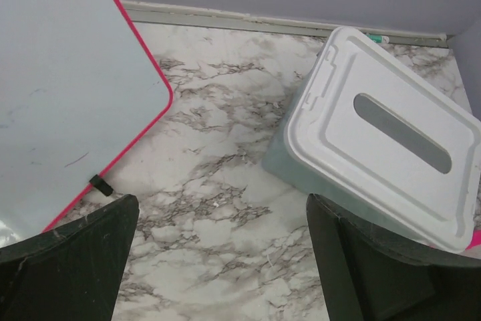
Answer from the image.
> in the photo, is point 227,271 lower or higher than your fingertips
lower
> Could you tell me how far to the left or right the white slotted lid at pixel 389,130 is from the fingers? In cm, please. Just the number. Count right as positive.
+20.5
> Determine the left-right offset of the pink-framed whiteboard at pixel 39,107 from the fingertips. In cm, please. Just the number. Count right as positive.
-19.3
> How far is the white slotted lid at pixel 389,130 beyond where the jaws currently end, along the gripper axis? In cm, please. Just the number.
18.8
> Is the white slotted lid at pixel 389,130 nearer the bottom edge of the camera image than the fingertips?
no
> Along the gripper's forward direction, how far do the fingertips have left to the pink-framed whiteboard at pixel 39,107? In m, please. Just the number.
0.151
